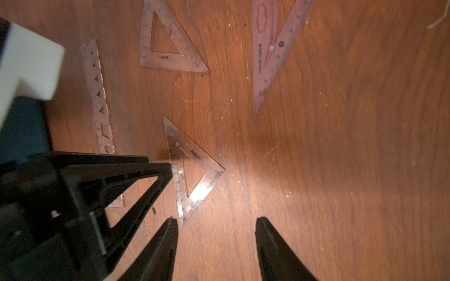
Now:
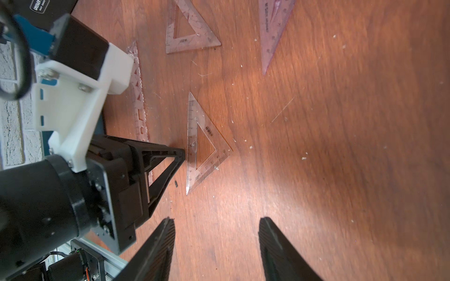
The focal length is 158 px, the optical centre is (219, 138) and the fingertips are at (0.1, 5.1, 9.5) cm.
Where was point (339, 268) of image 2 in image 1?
out of view
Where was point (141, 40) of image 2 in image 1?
[103, 40]
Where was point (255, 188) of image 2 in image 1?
[241, 219]
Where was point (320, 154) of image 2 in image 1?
[301, 194]
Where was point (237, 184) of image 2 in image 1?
[223, 215]
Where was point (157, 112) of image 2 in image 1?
[129, 131]
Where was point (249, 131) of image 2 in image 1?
[238, 166]
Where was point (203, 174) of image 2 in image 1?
[188, 206]
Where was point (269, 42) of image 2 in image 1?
[261, 84]
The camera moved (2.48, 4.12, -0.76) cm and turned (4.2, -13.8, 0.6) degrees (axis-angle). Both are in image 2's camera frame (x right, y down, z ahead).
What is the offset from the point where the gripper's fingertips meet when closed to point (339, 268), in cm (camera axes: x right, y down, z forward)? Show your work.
Same point in image 1: out of view, so can't triangulate
Depth ≈ 11.5 cm
Right of the camera ≈ 8.8 cm
Down from the camera ≈ 8.9 cm
From the fingertips = (right, down, depth) − fingertips = (8.8, 8.9, 11.5) − (0.1, 5.1, 9.5) = (8.7, 3.8, 2.0) cm
Between the fingers? no
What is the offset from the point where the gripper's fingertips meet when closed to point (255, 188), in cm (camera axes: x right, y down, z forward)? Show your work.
Same point in image 1: (241, 219)
Lens distortion: small
Without the rotation = (241, 219) rotated by (-4.2, 13.8, -0.6) degrees = (285, 240)
Shift in y = 240 − 188 = 52 px
Pixels from centre = 240 − 138 = 102 px
Depth = (focal length × move down − pixels from centre × move ahead) ÷ shift = (158 × 4.12 − 102 × (-0.76)) ÷ 52 = (650.96 − (-77.52)) ÷ 52 = 728.48 ÷ 52 = 14.0 cm
Right of the camera ≈ 3.2 cm
Down from the camera ≈ 4.1 cm
From the fingertips = (right, down, depth) − fingertips = (3.2, 4.1, 14.0) − (0.1, 5.1, 9.5) = (3.1, -1.0, 4.5) cm
Between the fingers? no
